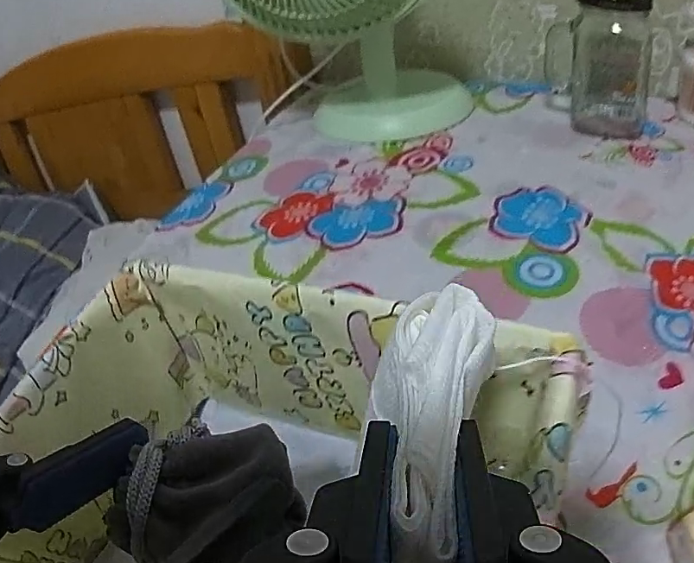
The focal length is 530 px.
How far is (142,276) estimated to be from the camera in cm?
22.8

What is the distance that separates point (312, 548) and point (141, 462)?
0.087 m

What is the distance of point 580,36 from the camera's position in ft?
1.336

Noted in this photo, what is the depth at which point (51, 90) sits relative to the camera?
845 millimetres

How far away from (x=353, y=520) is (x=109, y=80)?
88.6 cm

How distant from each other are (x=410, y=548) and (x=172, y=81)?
2.557 ft

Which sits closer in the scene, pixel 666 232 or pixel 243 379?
pixel 243 379

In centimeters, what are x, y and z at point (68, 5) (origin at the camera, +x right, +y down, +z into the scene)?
(-49.8, -47.6, 74.5)

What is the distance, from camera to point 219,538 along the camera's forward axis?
0.128 meters

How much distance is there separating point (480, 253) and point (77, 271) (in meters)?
0.689

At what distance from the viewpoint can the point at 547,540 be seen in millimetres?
72

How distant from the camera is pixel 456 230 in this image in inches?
14.74

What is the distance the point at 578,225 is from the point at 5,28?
3.599 feet

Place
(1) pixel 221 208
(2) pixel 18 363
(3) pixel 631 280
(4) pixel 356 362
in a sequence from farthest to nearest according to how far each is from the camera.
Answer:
(2) pixel 18 363
(1) pixel 221 208
(3) pixel 631 280
(4) pixel 356 362

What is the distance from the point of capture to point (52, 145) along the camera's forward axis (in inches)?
37.36

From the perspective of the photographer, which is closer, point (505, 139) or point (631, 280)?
point (631, 280)

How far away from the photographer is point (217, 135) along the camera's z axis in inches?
30.71

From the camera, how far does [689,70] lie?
0.429 meters

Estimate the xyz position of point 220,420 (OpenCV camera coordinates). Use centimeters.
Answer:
(-6.7, 7.1, 26.7)

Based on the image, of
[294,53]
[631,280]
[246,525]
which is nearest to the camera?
[246,525]

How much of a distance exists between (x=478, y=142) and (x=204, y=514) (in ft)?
1.382

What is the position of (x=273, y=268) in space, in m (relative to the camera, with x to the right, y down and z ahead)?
(-0.053, -0.010, 0.381)

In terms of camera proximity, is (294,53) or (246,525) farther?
(294,53)
